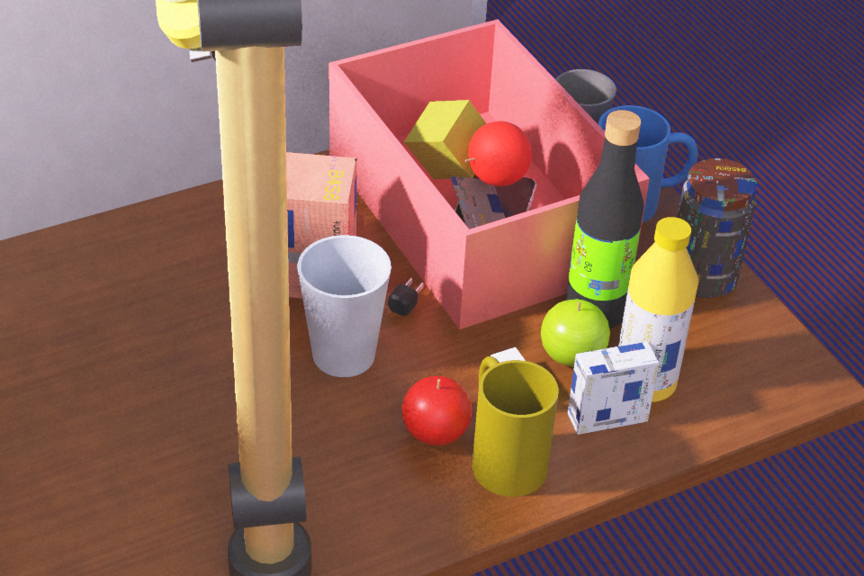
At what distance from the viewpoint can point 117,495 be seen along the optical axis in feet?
4.513

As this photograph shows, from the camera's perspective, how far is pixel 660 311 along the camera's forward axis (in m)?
1.404

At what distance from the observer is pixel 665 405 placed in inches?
58.26

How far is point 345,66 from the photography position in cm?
165.7

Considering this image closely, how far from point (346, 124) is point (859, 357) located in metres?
1.216

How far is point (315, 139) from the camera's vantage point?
2076mm

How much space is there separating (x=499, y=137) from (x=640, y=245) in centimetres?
19.2

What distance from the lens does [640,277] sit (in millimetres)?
1402

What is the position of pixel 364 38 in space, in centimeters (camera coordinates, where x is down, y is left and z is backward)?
(-31.4, 8.5, -200.7)

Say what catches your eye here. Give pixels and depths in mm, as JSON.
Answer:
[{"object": "cube", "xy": [445, 138], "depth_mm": 1603}, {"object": "plug", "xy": [403, 298], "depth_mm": 1538}]

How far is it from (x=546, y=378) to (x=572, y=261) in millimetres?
190

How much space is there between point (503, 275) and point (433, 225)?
0.082 m

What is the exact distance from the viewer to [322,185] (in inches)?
58.84

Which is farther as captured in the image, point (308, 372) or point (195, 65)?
point (195, 65)

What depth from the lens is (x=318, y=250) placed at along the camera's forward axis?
1460mm

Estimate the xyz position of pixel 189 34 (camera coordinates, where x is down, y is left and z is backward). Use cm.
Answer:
(-20.0, 19.2, -126.4)

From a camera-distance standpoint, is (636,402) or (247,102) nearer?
(247,102)
